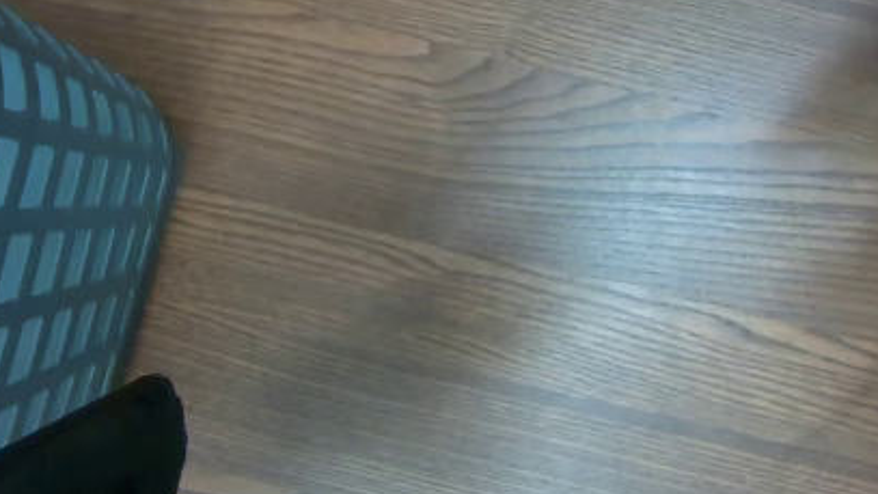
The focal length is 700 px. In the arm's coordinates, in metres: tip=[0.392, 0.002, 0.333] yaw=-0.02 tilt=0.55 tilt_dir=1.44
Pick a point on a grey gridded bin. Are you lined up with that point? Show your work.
Grey gridded bin: at (9, 143)
Going straight down, the gripper lands at: (502, 273)
Offset right in the image ~ -0.175 m
Offset up in the image ~ 0.054 m
Image right, in the arm's axes = (cos(yaw), sin(yaw)) = (cos(-0.02), sin(-0.02)) = (1.000, -0.020)
Image up, in the arm's axes = (-sin(yaw), cos(yaw)) = (0.020, 1.000)
Move = offset right * image right + offset up * image up = -0.175 * (1.000, -0.020) + 0.054 * (0.020, 1.000) = (-0.174, 0.057) m
Target = tip + move = (0.392, 0.002) + (-0.174, 0.057) = (0.218, 0.059) m
Length of the move = sqrt((-0.174)**2 + 0.057**2) = 0.183 m
Lined up (within 0.02 m)? 0.183 >= 0.02, so no
